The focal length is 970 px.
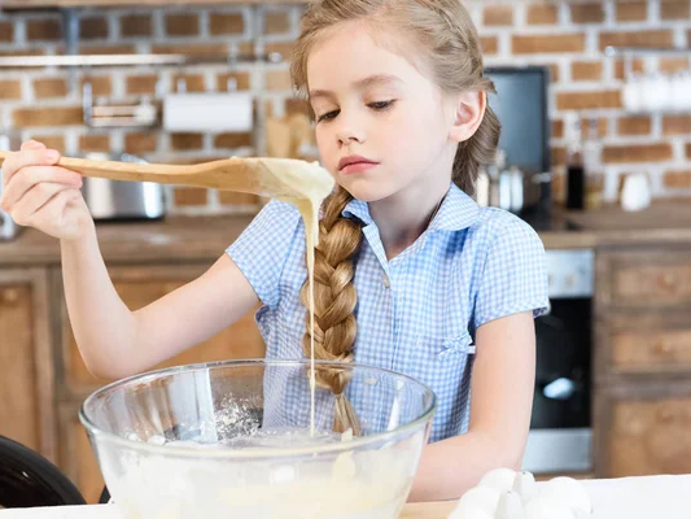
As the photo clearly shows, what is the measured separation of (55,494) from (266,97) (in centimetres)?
210

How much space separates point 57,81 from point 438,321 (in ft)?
6.64

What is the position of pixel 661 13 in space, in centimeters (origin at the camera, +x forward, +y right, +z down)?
(308, 100, -78)

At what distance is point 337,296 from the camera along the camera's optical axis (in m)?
1.31

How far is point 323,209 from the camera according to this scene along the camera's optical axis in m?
1.43

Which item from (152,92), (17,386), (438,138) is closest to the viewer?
(438,138)

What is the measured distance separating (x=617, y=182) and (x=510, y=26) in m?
0.61

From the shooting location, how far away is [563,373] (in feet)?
8.64

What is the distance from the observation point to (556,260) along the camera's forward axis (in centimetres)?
253

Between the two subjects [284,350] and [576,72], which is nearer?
[284,350]

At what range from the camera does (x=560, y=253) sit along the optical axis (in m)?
2.53

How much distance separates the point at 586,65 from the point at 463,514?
2589mm

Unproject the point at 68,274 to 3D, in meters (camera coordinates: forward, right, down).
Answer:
(1.19, -0.34, 0.02)

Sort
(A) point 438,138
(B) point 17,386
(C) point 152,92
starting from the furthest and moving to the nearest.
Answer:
(C) point 152,92
(B) point 17,386
(A) point 438,138

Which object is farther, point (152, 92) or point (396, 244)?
point (152, 92)

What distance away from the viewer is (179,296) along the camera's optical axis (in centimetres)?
138

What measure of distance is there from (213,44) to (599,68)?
122cm

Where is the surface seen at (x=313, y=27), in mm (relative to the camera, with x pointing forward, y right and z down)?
(1294, -43, -308)

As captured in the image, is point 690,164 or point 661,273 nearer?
point 661,273

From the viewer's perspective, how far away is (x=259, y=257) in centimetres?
143

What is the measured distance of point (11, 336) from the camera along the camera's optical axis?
2.52m

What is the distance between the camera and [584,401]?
8.69 ft

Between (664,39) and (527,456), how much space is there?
1405mm
